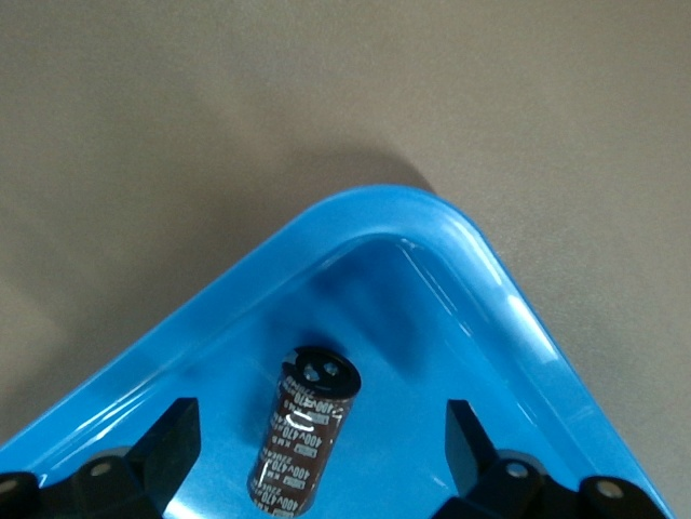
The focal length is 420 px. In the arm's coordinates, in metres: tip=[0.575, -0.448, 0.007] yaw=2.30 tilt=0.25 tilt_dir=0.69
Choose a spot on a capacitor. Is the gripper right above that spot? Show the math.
Capacitor: at (305, 427)
Where the gripper would land: (322, 422)
Gap right in the image: about -0.004 m
Gap up in the image: about 0.012 m
Image right, in the arm's axes = (cos(yaw), sin(yaw)) = (cos(2.30), sin(2.30)) = (-0.666, 0.746)
Image up, in the arm's axes = (-sin(yaw), cos(yaw)) = (-0.746, -0.666)
Move = gap right * image right + gap up * image up = -0.004 * (-0.666, 0.746) + 0.012 * (-0.746, -0.666) = (-0.006, -0.011) m
New position = tip + move = (0.575, -0.448) + (-0.006, -0.011) = (0.569, -0.459) m
Distance to move = sqrt((-0.006)^2 + (-0.011)^2) = 0.013 m
Lined up (within 0.02 m)? 0.013 < 0.02, so yes
